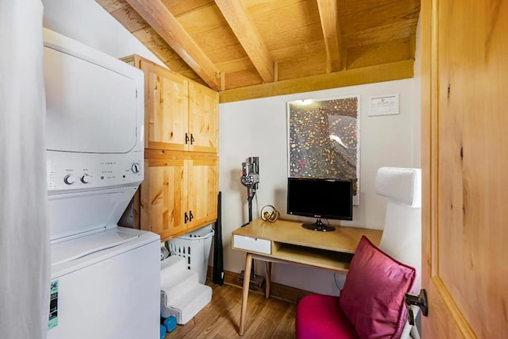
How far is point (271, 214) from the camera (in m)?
2.145
